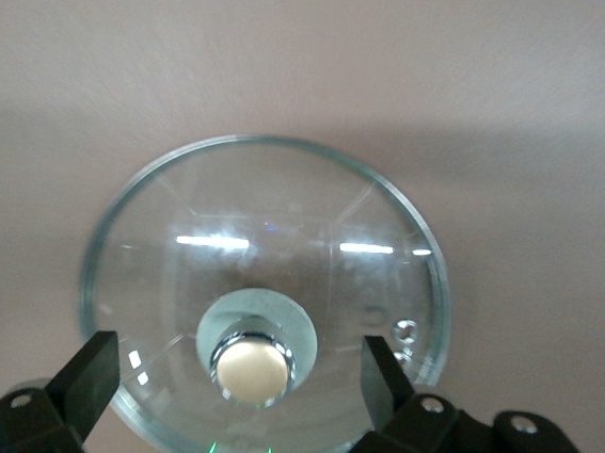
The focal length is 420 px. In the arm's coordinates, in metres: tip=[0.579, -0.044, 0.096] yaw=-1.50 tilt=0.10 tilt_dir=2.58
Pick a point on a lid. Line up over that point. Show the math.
Lid: pixel (265, 209)
Going straight down, the gripper lands at: (255, 292)
Gap right in the picture ≈ 0.005 m
Gap up in the picture ≈ 0.041 m
Picture right, in the arm's axes = (cos(yaw), sin(yaw)) = (cos(-1.50), sin(-1.50)) = (0.071, -0.997)
Picture up, in the arm's axes = (-sin(yaw), cos(yaw)) = (0.997, 0.071)
Move = gap right × picture right + gap up × picture up = 0.005 × (0.071, -0.997) + 0.041 × (0.997, 0.071) = (0.041, -0.002) m
Goal = tip + move = (0.579, -0.044) + (0.041, -0.002) = (0.620, -0.046) m
Distance to move = √(0.041² + (-0.002)²) = 0.041 m
Lined up to begin with (within 0.02 m)? 0.041 ≥ 0.02, so no
